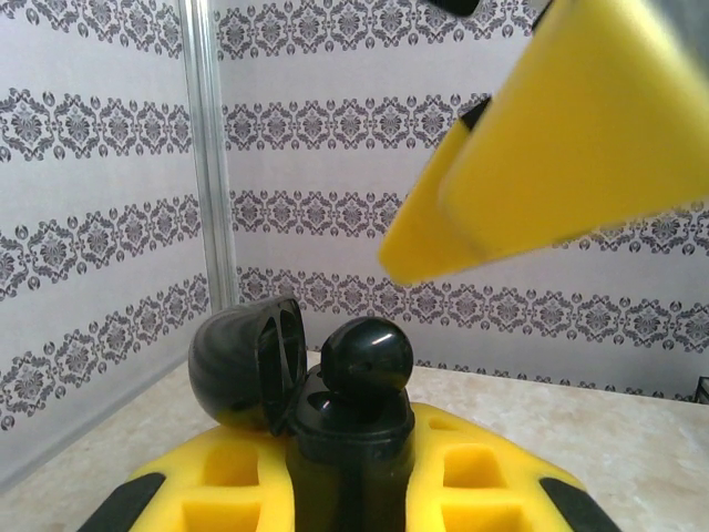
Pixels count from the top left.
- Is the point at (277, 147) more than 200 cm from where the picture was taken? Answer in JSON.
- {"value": false}
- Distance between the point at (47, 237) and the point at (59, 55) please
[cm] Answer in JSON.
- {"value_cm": 19.9}
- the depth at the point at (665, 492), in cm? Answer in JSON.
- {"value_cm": 39.6}
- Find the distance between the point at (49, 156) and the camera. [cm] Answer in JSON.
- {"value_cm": 47.0}
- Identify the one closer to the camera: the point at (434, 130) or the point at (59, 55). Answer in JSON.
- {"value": "point at (59, 55)"}
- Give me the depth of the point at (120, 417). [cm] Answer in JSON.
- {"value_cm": 51.9}
